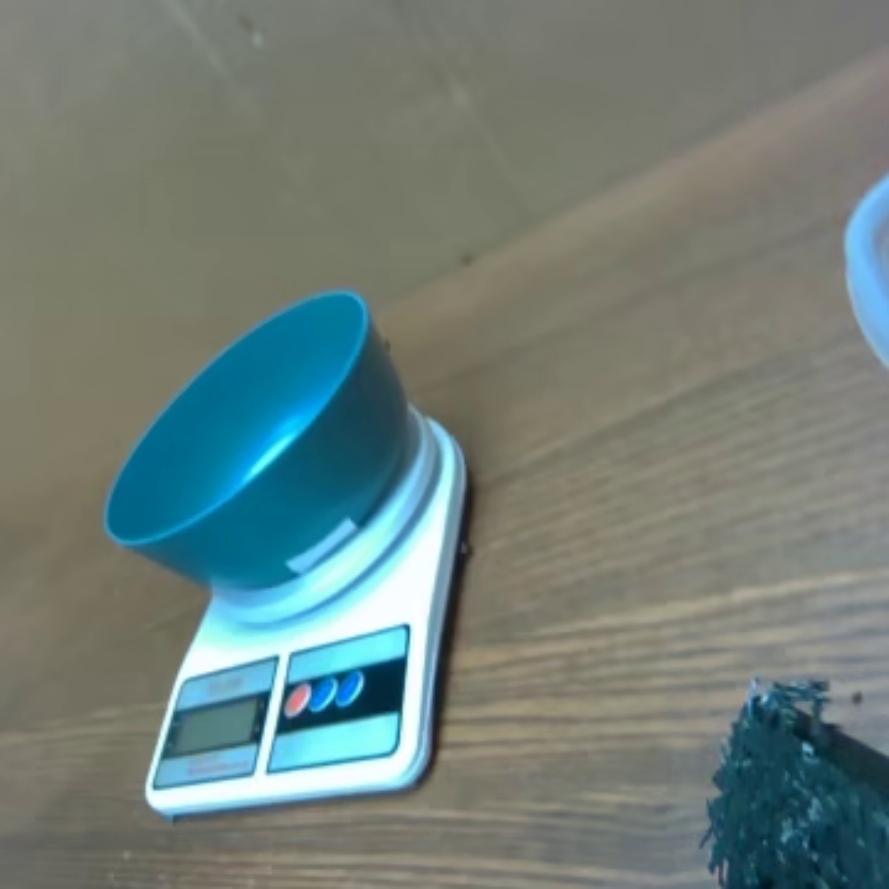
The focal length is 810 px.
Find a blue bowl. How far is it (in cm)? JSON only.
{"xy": [238, 445], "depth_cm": 46.8}
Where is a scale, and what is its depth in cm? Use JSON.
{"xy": [297, 717], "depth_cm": 33.6}
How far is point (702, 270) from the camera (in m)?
0.419
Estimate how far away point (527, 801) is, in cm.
26.4
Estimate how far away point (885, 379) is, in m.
0.296
